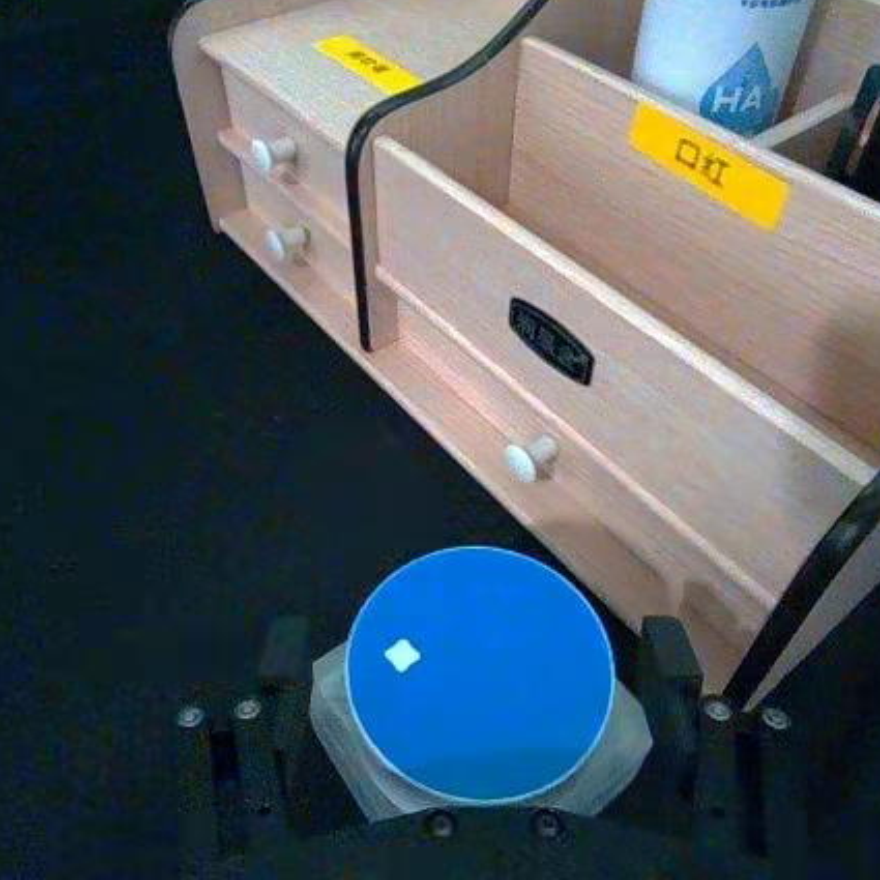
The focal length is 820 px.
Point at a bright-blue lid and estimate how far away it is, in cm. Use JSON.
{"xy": [481, 678], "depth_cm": 15.6}
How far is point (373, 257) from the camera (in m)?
0.26
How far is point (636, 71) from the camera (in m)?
0.24
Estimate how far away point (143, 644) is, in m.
0.23
